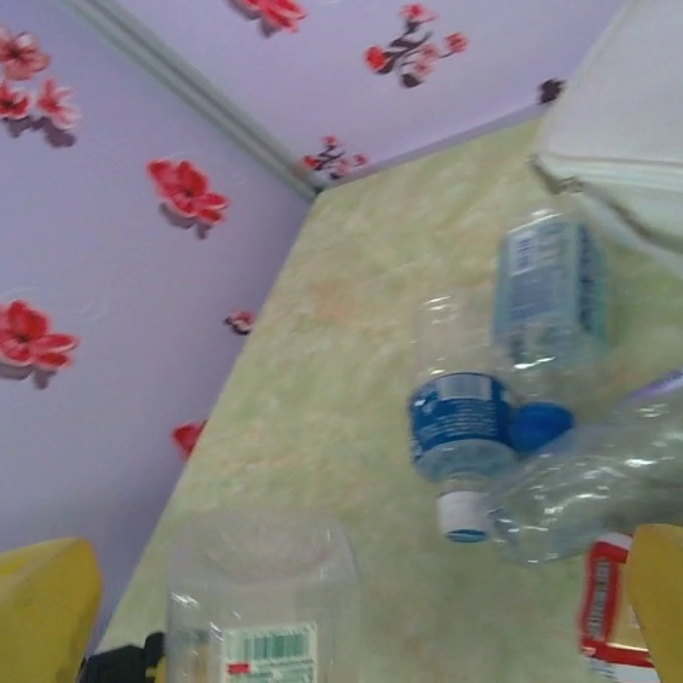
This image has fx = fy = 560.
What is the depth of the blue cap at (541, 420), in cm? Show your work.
Physical span ~ 3.3 cm
Opposite edges: (511, 439), (562, 407)
Span in the image = sqrt((562 - 511)**2 + (439 - 407)**2) = 60 px
Depth = focal length * physical span / span in the image = 560 * 3.3 / 60 = 30.8 cm
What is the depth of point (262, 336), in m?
0.692
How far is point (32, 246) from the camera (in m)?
0.637
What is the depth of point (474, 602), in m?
0.321
